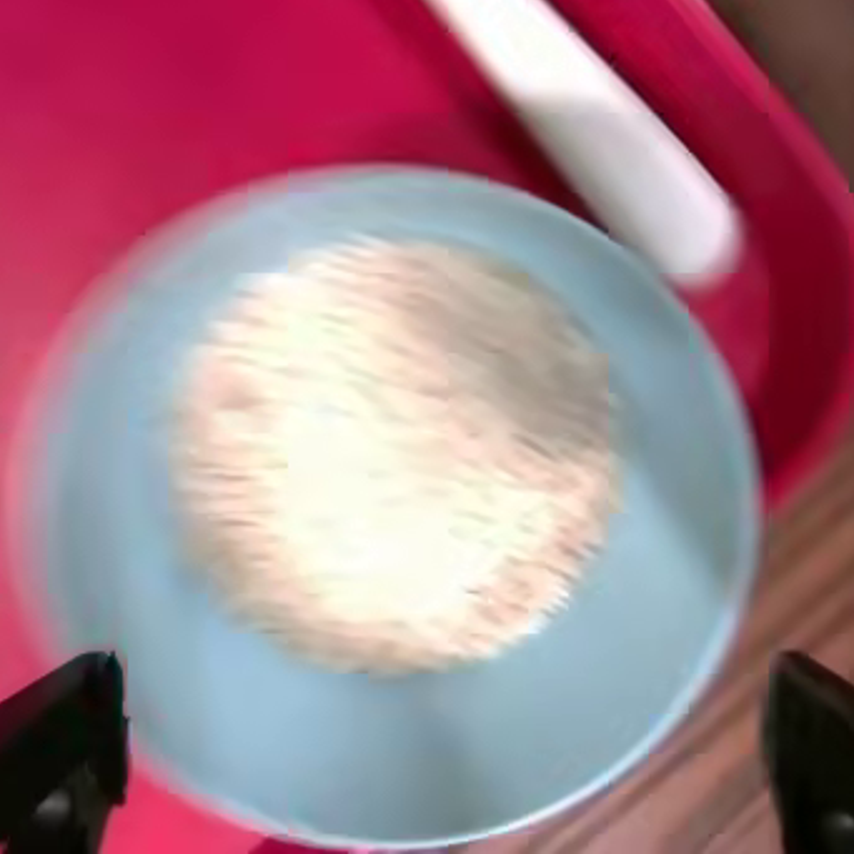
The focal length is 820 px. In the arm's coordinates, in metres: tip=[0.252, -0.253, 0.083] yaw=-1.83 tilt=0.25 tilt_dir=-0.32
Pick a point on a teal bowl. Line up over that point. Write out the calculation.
Teal bowl: at (351, 762)
Spot straight below the gripper: (440, 476)
Offset right in the image ≈ -0.018 m
Offset up in the image ≈ -0.060 m
Image right, in the arm's axes = (cos(yaw), sin(yaw)) = (cos(-1.83), sin(-1.83)) = (-0.256, -0.967)
Image up, in the arm's axes = (-sin(yaw), cos(yaw)) = (0.967, -0.256)
Move = offset right × image right + offset up × image up = -0.018 × (-0.256, -0.967) + (-0.060) × (0.967, -0.256) = (-0.053, 0.033) m
New position = tip + move = (0.252, -0.253) + (-0.053, 0.033) = (0.199, -0.220) m
Length of the move = √((-0.053)² + 0.033²) = 0.062 m
Lined up already (within 0.02 m)? 0.062 ≥ 0.02, so no
